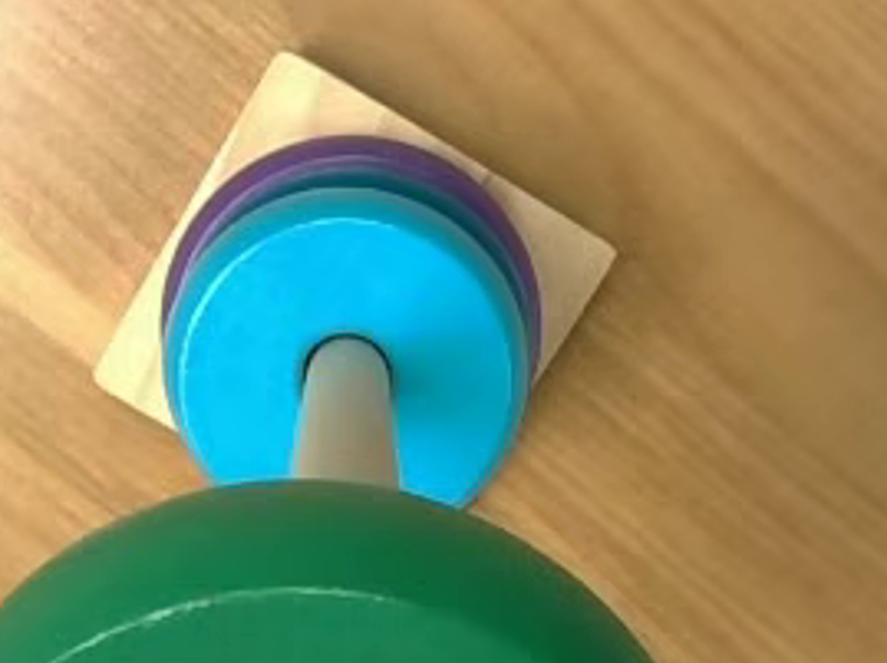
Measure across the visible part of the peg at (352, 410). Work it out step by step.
Actual size ~ 1.3 cm
Endpoints: (303, 406), (394, 414)
Size in the image = sqrt((394 - 303)**2 + (414 - 406)**2) = 91 px
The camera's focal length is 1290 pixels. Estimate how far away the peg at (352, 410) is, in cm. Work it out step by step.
Distance = focal length * actual size / size in the image = 1290 * 1.3 / 91 = 18.4 cm
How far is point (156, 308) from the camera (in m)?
0.280
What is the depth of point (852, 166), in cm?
28.6
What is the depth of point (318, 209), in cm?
21.7
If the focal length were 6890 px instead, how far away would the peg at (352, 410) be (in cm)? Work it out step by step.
Distance = focal length * actual size / size in the image = 6890 * 1.3 / 91 = 98.4 cm
